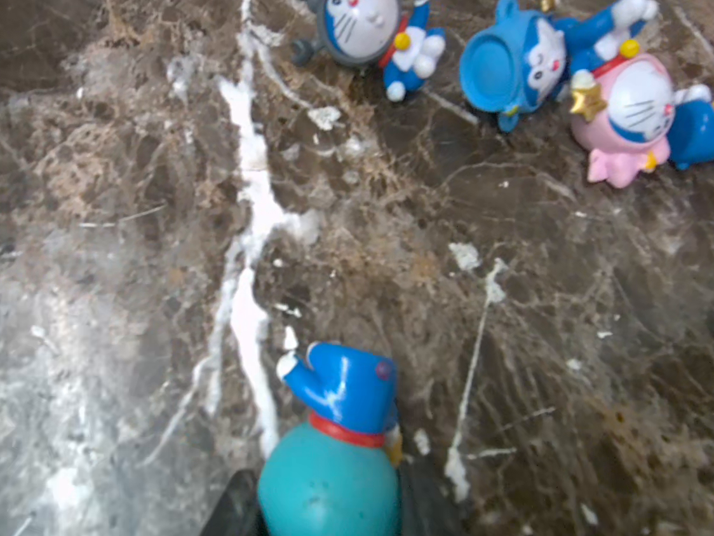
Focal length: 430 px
How far away from the fingertips is the teal-headed figurine seen at (330, 501) in centimeters? Digits only.
Answer:
2
